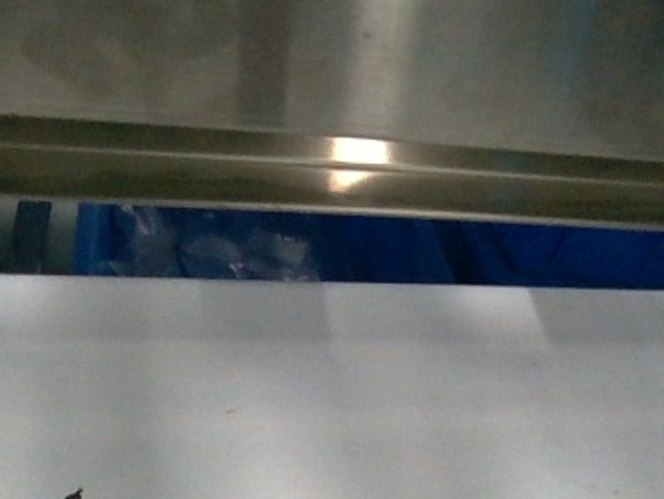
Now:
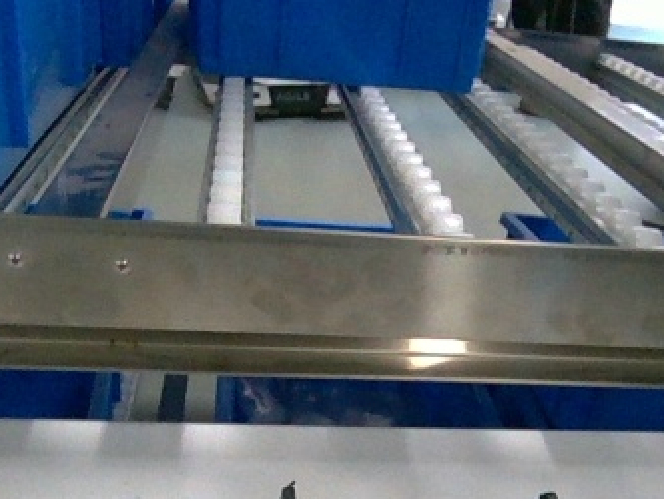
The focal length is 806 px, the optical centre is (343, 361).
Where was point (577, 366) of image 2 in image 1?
[613, 194]
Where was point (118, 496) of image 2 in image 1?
out of view
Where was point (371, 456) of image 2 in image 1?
[271, 330]
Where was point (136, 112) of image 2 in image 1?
out of view
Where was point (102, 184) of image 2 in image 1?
out of view
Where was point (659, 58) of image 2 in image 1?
out of view
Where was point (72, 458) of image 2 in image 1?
out of view
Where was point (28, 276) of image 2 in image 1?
out of view
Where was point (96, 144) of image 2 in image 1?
out of view
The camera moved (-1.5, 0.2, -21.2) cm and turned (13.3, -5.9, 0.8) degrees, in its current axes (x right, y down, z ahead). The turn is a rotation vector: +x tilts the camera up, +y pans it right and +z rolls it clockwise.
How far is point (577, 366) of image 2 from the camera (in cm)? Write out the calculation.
Match in image 1: (613, 194)
Lens distortion: small
Corrected for the turn = (613, 194) rotated by (-13.3, 5.9, -0.8) degrees = (701, 376)
Shift in x = 701 - 577 = 124 px
Pixels from centre = 701 - 343 = 358 px
Depth = (focal length · move right - pixels from centre · move ahead) / shift = (806 · (-1.5) - 358 · (-21.2)) / 124 = (-1209 - (-7589.6)) / 124 = 6380.6 / 124 = 51.5 cm
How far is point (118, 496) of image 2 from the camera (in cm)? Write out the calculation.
Match in image 1: out of view, so can't triangulate
Depth by eye ≈ 50.8 cm
